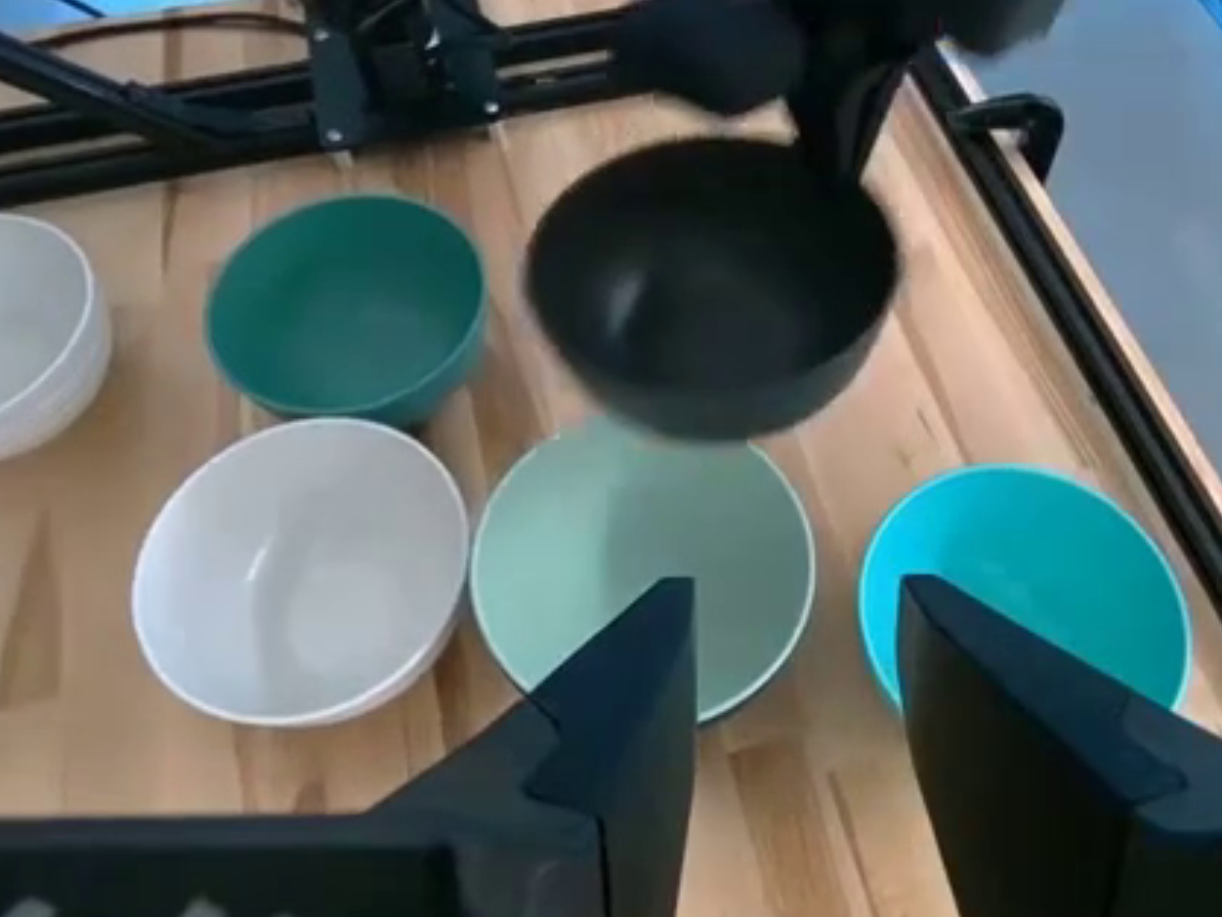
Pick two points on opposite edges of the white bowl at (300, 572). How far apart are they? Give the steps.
Real size ≈ 14.7 cm
Opposite edges: (300, 423), (300, 725)
Size in pixels = 725 - 423 = 302 px
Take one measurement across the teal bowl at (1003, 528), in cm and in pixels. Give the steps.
Real size ≈ 14.7 cm
Opposite edges: (859, 584), (1179, 588)
Size in pixels = √((1179 - 859)² + (588 - 584)²) = 320 px
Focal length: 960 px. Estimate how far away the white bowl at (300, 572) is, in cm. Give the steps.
Depth = focal length · real size / size in pixels = 960 · 14.7 / 302 = 46.7 cm
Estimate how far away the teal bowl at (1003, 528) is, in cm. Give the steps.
Depth = focal length · real size / size in pixels = 960 · 14.7 / 320 = 44.1 cm
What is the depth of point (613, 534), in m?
0.494
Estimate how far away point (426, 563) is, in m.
0.489
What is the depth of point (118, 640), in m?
0.495
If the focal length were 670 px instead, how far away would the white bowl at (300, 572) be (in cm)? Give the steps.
Depth = focal length · real size / size in pixels = 670 · 14.7 / 302 = 32.6 cm
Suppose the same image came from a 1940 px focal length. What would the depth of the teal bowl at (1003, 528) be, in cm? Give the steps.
Depth = focal length · real size / size in pixels = 1940 · 14.7 / 320 = 89.1 cm
